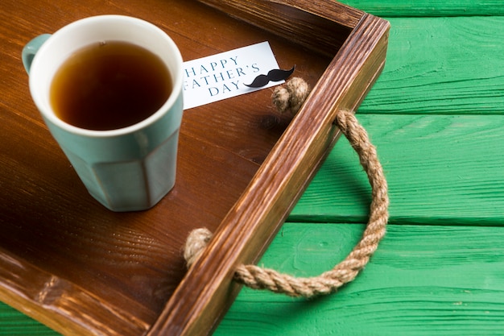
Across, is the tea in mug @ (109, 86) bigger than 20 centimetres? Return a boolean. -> False
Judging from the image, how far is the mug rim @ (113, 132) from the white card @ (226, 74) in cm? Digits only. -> 17.6
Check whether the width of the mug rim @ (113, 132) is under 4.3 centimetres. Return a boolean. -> False
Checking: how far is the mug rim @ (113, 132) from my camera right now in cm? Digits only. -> 58.9
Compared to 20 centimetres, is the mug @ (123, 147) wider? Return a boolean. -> False
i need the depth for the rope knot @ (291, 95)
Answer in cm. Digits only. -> 70.9
